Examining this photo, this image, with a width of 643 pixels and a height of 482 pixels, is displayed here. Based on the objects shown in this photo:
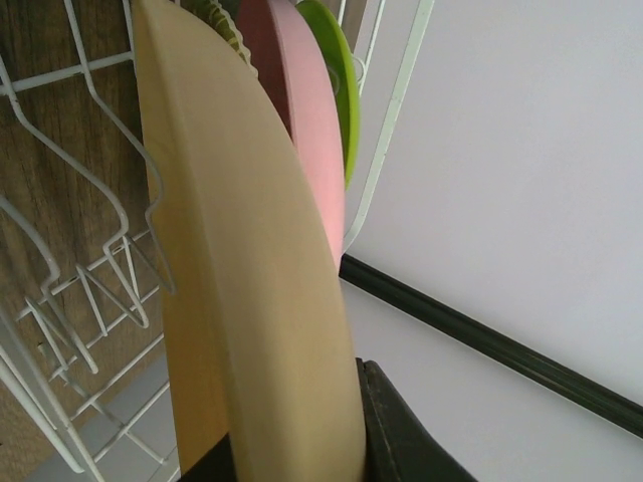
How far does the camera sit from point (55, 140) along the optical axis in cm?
19.6

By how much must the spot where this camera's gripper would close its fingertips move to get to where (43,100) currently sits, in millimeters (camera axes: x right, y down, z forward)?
(-131, -100, 87)

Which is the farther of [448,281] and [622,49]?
[448,281]

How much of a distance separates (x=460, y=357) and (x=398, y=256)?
0.574 ft

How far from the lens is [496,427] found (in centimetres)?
49.4

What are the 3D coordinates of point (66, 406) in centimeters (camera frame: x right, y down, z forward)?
(-19.6, 12.8, 30.0)

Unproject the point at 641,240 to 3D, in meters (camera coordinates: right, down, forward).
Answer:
(0.375, -0.001, 0.452)

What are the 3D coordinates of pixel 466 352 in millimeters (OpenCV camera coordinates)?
(219, 167, 581)

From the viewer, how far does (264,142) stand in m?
0.071

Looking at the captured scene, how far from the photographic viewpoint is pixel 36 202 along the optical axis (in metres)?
0.202

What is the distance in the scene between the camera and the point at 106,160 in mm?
230

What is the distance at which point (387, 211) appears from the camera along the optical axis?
1.933 feet

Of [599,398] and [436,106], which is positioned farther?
[599,398]

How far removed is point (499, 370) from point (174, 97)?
61.9 centimetres

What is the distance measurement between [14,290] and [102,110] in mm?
110

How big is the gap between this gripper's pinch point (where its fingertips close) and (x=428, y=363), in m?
0.497

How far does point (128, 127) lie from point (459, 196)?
1.387ft

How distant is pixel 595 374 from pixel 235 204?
677 millimetres

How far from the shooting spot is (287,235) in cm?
6.4

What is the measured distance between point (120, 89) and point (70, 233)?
8.9 cm

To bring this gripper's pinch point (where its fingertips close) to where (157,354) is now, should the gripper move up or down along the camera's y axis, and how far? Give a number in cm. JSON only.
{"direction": "down", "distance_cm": 8.1}

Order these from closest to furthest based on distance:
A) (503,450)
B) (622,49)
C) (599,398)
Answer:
(622,49) → (503,450) → (599,398)

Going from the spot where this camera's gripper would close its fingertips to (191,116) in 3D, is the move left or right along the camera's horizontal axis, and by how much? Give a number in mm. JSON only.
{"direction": "left", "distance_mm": 23}

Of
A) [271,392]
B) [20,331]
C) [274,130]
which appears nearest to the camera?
[271,392]

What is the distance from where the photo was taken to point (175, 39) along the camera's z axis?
0.073 meters

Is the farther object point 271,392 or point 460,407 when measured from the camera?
point 460,407

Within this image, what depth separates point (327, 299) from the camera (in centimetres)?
6.7
